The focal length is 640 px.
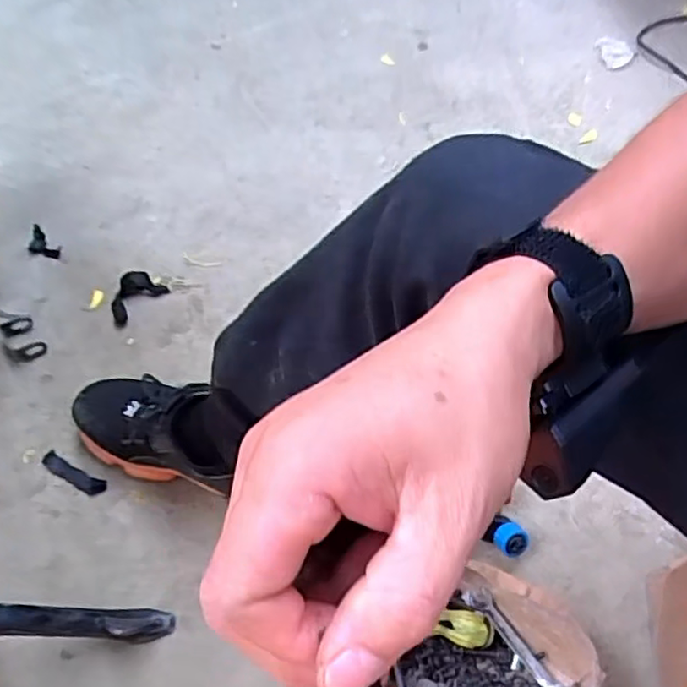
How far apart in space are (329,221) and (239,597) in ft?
2.70

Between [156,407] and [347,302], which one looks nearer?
[347,302]

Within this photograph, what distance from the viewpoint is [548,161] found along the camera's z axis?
13.78 inches

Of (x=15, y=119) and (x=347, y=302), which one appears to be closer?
(x=347, y=302)

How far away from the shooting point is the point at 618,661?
57.0 centimetres

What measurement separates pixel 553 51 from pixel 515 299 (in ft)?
3.46

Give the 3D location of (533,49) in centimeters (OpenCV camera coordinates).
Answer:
(32.8, -49.8, 112.5)

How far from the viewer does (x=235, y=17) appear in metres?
1.20

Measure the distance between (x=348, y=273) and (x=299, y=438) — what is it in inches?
9.83

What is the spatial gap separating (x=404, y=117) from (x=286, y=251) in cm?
31.1

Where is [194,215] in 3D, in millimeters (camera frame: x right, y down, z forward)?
(-204, -175, 948)

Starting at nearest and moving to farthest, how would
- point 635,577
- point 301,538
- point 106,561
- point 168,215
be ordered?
point 301,538
point 635,577
point 106,561
point 168,215

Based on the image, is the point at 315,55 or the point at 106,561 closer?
the point at 106,561

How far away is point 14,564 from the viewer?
2.268 ft

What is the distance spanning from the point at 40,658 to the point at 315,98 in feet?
2.87

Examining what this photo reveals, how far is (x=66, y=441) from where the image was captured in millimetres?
765

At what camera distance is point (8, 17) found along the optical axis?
127.7 centimetres

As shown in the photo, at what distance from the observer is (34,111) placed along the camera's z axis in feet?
3.67

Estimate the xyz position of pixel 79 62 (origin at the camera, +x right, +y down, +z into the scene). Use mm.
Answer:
(-438, -467, 1191)

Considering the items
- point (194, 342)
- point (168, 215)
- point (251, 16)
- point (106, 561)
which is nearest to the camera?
point (106, 561)

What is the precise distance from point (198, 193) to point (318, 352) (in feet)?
1.88

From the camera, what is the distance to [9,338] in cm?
83.0

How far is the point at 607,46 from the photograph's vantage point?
3.555 feet
